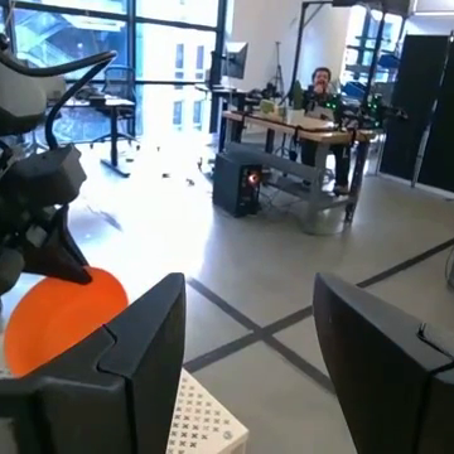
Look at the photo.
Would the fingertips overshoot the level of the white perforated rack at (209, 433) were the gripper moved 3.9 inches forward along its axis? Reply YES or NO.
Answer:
NO
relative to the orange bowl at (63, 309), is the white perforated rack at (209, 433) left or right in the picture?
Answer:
Right
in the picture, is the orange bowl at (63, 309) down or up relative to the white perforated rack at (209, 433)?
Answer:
Up
